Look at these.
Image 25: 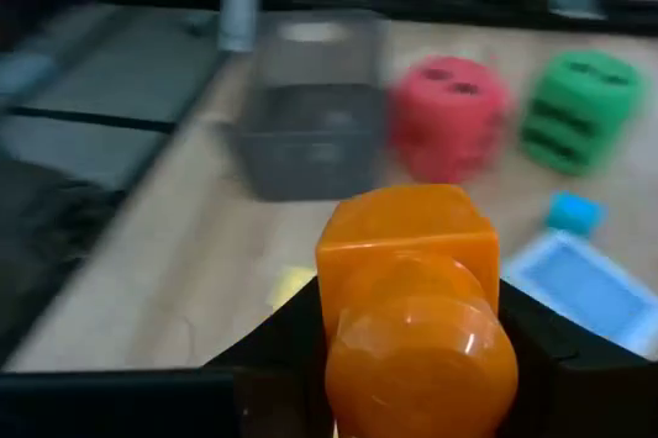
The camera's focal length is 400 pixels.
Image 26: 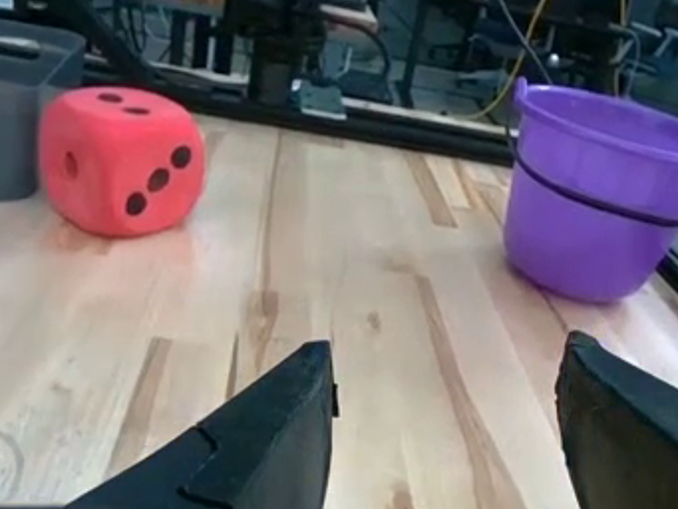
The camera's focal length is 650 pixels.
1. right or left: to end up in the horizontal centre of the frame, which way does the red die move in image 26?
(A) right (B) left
(A) right
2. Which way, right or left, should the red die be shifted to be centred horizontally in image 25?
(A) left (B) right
(A) left
